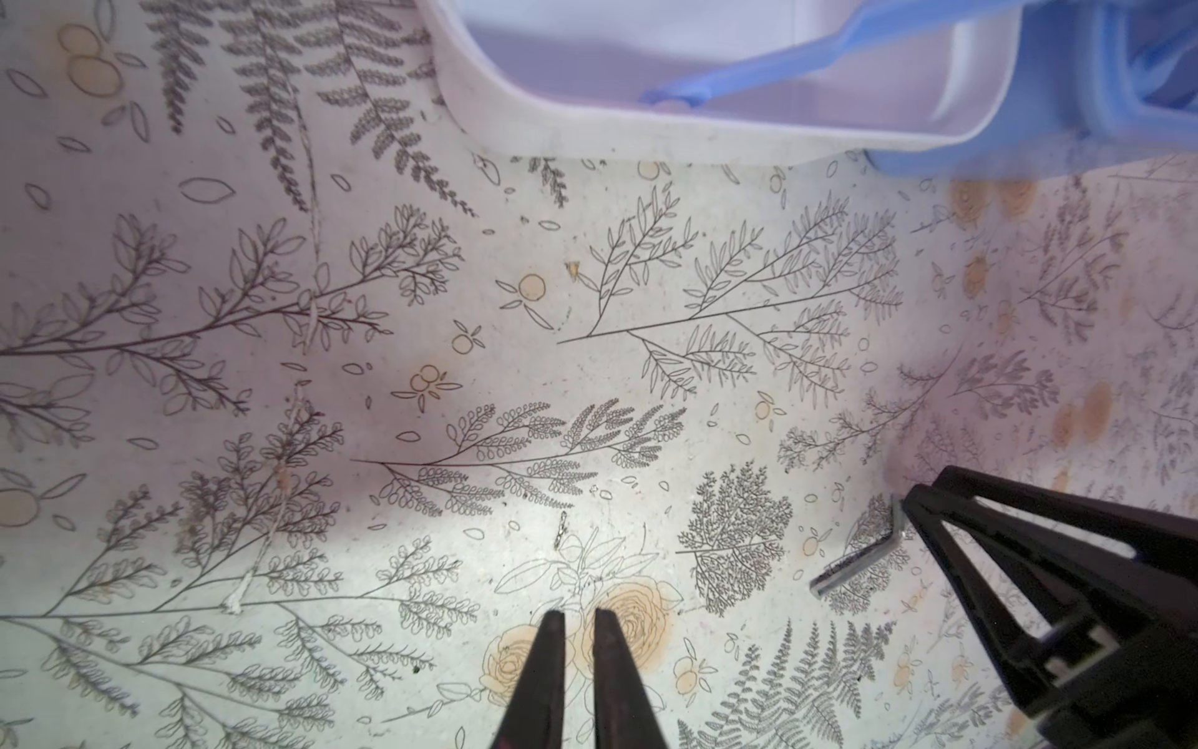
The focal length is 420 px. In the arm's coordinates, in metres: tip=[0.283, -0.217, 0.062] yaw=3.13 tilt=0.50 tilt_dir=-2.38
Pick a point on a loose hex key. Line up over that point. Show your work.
Loose hex key: at (855, 563)
Spot straight below the gripper: (519, 531)
Gap right in the image ≈ 0.173 m
Gap up in the image ≈ -0.045 m
Image right, in the arm's axes = (cos(yaw), sin(yaw)) = (cos(3.13), sin(3.13)) = (-1.000, 0.012)
Image up, in the arm's axes = (-sin(yaw), cos(yaw)) = (-0.012, -1.000)
Move = gap right × image right + gap up × image up = 0.173 × (-1.000, 0.012) + (-0.045) × (-0.012, -1.000) = (-0.172, 0.047) m
Target = tip + move = (0.283, -0.217) + (-0.172, 0.047) = (0.111, -0.170) m
Length of the move = √((-0.172)² + 0.047²) = 0.178 m
Lined up before the move (within 0.02 m)? 0.178 ≥ 0.02, so no
